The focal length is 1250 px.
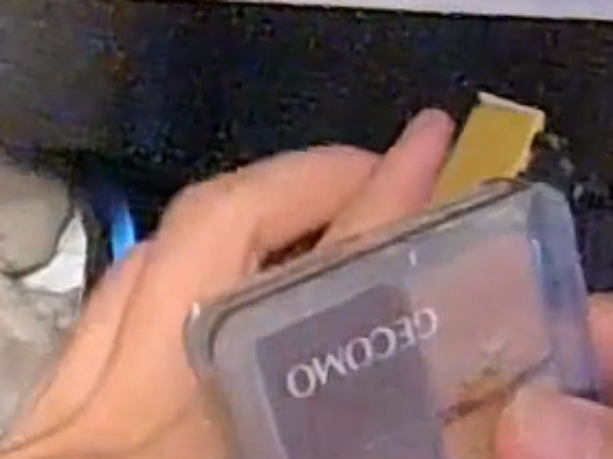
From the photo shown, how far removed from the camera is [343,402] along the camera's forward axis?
7.04 inches

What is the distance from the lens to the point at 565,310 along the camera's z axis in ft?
0.64

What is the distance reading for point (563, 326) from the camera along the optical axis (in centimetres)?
19.5

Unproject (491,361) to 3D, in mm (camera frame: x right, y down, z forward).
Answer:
(28, 20, 189)

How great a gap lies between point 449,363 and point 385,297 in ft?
0.06

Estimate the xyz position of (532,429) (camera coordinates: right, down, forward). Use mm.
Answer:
(33, 30, 183)

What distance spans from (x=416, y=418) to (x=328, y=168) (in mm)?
61

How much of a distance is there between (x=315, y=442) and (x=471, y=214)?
4.0 cm

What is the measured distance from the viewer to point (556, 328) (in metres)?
0.20

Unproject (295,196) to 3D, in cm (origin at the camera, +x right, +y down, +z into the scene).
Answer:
(-0.2, -0.6, 22.6)

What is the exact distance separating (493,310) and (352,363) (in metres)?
0.03

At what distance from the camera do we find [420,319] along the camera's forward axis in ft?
0.58

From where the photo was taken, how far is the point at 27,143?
0.41 meters

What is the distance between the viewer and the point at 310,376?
6.72 inches

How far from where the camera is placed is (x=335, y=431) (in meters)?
0.18

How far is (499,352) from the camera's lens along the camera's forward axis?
0.19 metres

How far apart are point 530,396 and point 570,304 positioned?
0.065ft
